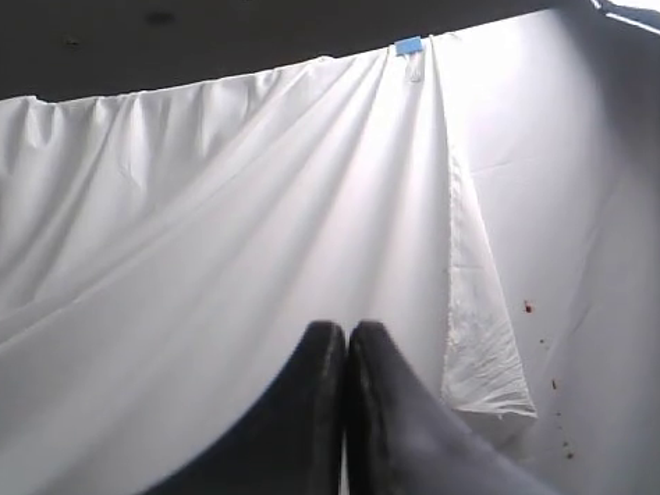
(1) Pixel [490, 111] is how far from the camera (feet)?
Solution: 4.1 feet
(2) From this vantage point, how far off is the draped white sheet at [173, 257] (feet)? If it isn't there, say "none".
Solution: 4.2 feet
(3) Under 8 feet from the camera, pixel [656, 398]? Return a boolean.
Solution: true
